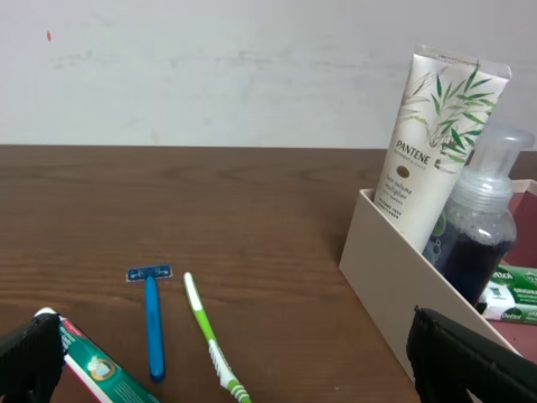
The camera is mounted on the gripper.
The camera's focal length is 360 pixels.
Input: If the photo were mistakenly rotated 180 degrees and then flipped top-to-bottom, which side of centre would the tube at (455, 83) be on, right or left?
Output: left
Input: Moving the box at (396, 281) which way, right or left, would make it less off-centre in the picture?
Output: left
